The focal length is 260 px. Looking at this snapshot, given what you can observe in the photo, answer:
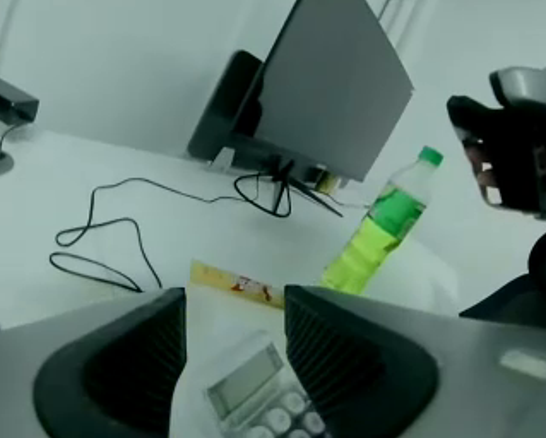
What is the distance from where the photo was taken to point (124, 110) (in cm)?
43.4

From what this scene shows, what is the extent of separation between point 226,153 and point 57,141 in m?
0.331

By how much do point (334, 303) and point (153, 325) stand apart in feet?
0.196

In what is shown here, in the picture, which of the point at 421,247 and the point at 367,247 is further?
the point at 421,247

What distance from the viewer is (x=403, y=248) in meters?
0.838

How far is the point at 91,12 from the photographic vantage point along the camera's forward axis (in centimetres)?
27.6

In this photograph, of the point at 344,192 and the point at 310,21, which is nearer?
the point at 310,21

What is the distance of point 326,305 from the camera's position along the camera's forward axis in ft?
0.292

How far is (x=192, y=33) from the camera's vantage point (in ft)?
1.384

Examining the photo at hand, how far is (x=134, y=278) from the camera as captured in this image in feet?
0.700

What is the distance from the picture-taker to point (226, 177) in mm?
568

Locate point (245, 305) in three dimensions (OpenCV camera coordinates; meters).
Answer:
(-0.026, 0.088, 0.260)

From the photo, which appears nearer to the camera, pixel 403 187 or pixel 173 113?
pixel 403 187

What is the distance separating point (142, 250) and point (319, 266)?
28.3cm

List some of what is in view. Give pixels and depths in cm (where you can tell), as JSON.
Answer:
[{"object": "yellow strip", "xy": [235, 286], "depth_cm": 26.9}, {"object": "green bottle", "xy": [382, 231], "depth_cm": 32.6}, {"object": "calculator", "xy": [276, 428]}, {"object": "dark monitor", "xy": [341, 74], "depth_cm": 47.4}]

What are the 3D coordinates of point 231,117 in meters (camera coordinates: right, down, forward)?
(-0.080, -0.201, 0.478)

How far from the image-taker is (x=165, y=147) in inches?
21.99

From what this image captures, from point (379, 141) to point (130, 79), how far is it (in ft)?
2.366
